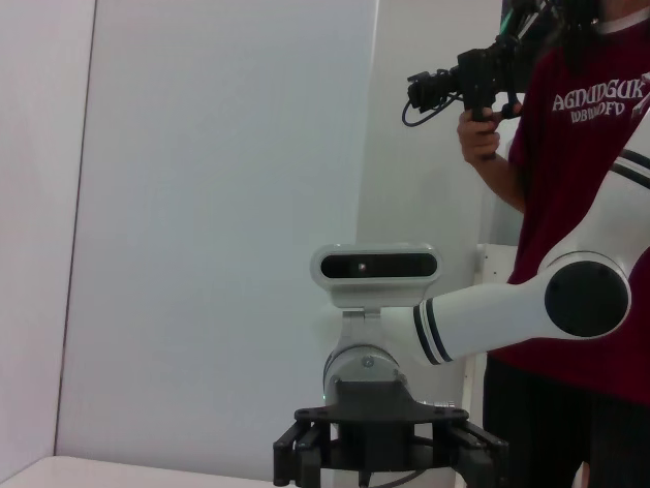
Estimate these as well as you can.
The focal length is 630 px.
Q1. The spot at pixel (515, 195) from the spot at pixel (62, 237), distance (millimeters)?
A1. 765 millimeters

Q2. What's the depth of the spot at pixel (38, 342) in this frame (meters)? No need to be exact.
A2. 0.82 meters

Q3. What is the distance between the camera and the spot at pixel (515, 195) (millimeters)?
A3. 1152 millimeters

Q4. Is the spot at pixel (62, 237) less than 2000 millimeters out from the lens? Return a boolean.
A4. true

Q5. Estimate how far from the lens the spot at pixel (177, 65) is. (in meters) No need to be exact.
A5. 0.89 meters

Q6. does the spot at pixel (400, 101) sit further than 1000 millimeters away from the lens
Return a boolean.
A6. true

